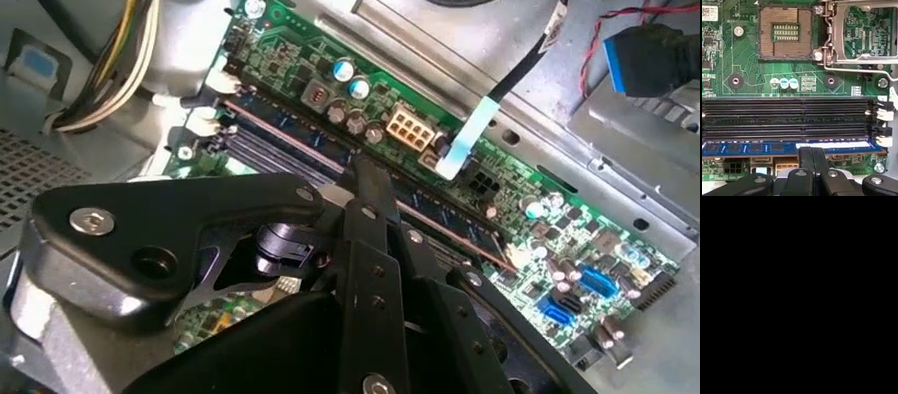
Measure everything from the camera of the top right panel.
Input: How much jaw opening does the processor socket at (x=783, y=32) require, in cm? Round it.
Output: 4 cm
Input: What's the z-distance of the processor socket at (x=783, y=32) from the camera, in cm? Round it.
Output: 20 cm
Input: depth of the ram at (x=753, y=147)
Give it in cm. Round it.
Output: 18 cm
